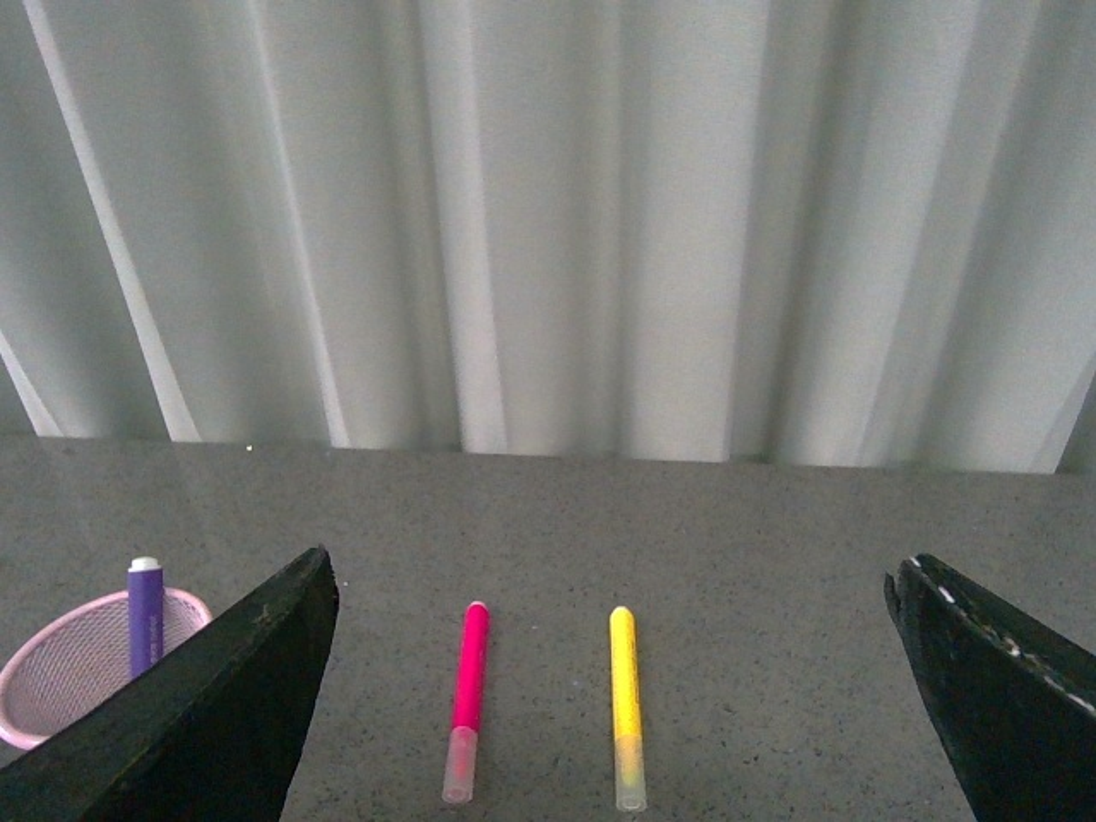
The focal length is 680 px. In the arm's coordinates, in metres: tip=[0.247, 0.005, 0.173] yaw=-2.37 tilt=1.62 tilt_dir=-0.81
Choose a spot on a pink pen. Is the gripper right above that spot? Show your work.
Pink pen: at (476, 620)
Going straight down, the gripper lands: below the picture
Gap right in the picture ≈ -0.063 m
Gap up in the picture ≈ 0.266 m
Picture right, in the arm's axes = (cos(yaw), sin(yaw)) = (cos(-2.37), sin(-2.37)) = (-0.717, -0.697)
Picture up, in the arm's axes = (-sin(yaw), cos(yaw)) = (0.697, -0.717)
Move = gap right × picture right + gap up × picture up = -0.063 × (-0.717, -0.697) + 0.266 × (0.697, -0.717) = (0.231, -0.147) m
New position = tip + move = (0.247, 0.005) + (0.231, -0.147) = (0.478, -0.142) m
Length of the move = √(0.231² + (-0.147)²) = 0.274 m
Lined up (within 0.02 m)? 0.274 ≥ 0.02, so no
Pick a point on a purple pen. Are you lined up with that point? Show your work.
Purple pen: at (146, 574)
Going straight down, the gripper lands: below the picture
Gap right in the picture ≈ -0.212 m
Gap up in the picture ≈ 0.185 m
Picture right, in the arm's axes = (cos(yaw), sin(yaw)) = (cos(-2.37), sin(-2.37)) = (-0.717, -0.697)
Picture up, in the arm's axes = (-sin(yaw), cos(yaw)) = (0.697, -0.717)
Move = gap right × picture right + gap up × picture up = -0.212 × (-0.717, -0.697) + 0.185 × (0.697, -0.717) = (0.281, 0.015) m
New position = tip + move = (0.247, 0.005) + (0.281, 0.015) = (0.528, 0.020) m
Length of the move = √(0.281² + 0.015²) = 0.281 m
Lined up (within 0.02 m)? 0.281 ≥ 0.02, so no
